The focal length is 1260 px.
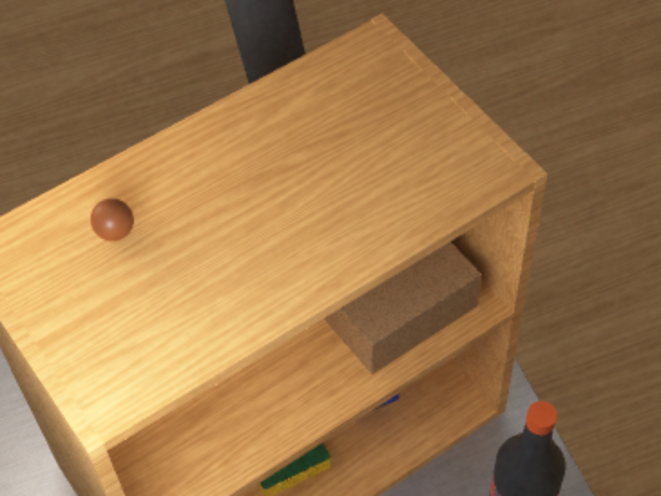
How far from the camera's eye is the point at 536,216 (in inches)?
49.66

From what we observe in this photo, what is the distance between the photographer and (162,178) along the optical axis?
1223 millimetres

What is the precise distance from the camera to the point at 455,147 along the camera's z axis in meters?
1.233

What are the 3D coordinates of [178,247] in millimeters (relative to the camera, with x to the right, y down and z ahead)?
(-141, -1, 1175)

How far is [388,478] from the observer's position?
1.540 metres

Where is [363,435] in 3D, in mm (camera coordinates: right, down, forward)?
(41, 235, 1576)

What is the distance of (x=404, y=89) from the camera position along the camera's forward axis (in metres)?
1.279

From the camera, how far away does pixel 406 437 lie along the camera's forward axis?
1.573m

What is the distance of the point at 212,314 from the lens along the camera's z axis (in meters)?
1.131

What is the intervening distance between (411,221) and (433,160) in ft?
0.253

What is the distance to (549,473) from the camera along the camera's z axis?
1.326m

